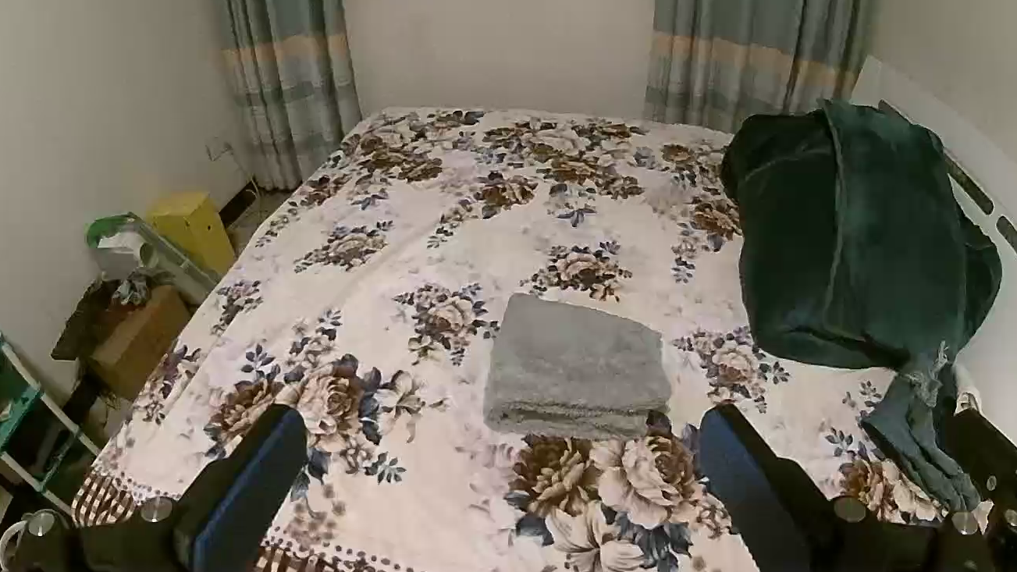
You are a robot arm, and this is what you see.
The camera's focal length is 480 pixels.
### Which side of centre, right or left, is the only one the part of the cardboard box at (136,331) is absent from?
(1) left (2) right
2

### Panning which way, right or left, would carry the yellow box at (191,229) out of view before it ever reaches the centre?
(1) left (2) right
2

